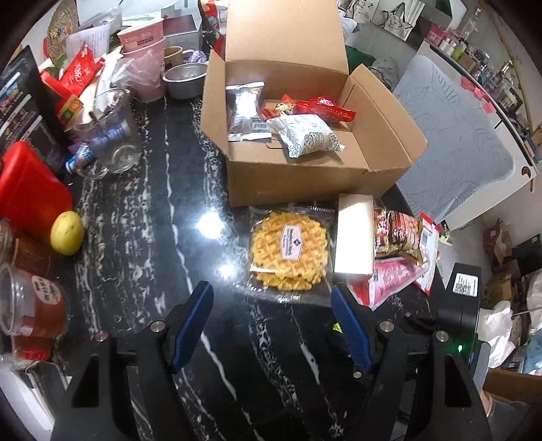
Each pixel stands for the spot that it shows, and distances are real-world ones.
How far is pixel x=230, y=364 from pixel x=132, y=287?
Roughly 5.7 in
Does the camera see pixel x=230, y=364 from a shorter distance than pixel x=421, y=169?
Yep
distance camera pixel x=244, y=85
Roughly 11.9 in
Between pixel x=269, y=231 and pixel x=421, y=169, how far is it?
Roughly 21.6 in
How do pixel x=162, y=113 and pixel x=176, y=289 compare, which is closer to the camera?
Pixel x=176, y=289
